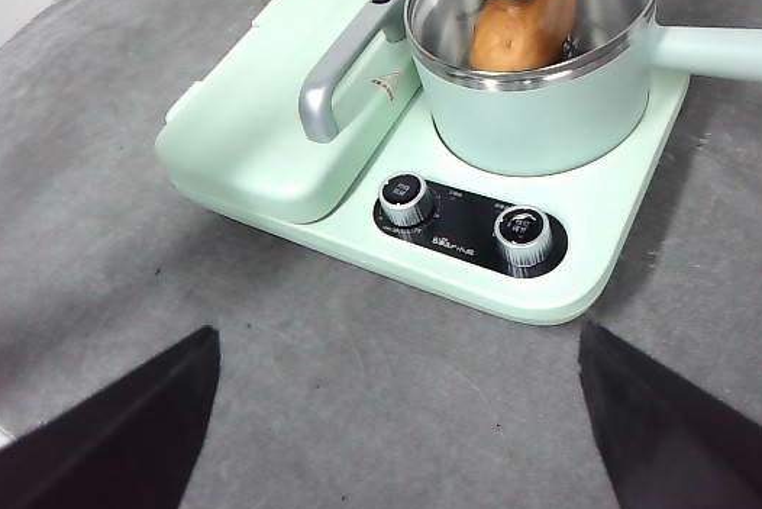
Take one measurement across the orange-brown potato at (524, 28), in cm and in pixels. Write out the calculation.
Actual size ≈ 6.9 cm
Opposite edges: (471, 45), (573, 13)
Apparent size = √((573 - 471)² + (45 - 13)²) = 107 px
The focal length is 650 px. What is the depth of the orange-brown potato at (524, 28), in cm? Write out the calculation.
Distance = focal length × actual size / apparent size = 650 × 6.9 / 107 = 41.9 cm
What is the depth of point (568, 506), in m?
0.36
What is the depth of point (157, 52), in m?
0.75
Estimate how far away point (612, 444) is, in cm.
10.7
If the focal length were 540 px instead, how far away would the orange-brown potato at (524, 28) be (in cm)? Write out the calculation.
Distance = focal length × actual size / apparent size = 540 × 6.9 / 107 = 34.8 cm
